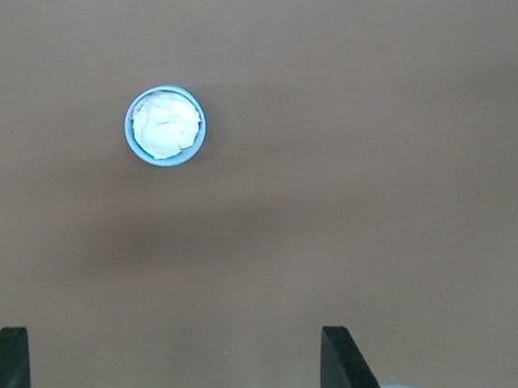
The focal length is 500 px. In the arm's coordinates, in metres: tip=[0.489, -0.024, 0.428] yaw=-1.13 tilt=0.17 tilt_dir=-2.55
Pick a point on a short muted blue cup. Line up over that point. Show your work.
Short muted blue cup: at (194, 147)
Where the gripper would land: (188, 120)
Offset right in the picture ~ 0.005 m
Offset up in the picture ~ -0.024 m
Picture right, in the arm's axes = (cos(yaw), sin(yaw)) = (cos(-1.13), sin(-1.13)) = (0.427, -0.904)
Picture up, in the arm's axes = (-sin(yaw), cos(yaw)) = (0.904, 0.427)
Move = offset right * picture right + offset up * picture up = 0.005 * (0.427, -0.904) + (-0.024) * (0.904, 0.427) = (-0.020, -0.015) m
New position = tip + move = (0.489, -0.024) + (-0.020, -0.015) = (0.469, -0.039) m
Length of the move = sqrt((-0.020)**2 + (-0.015)**2) = 0.025 m
Lined up before moving (within 0.02 m)? 0.025 >= 0.02, so no
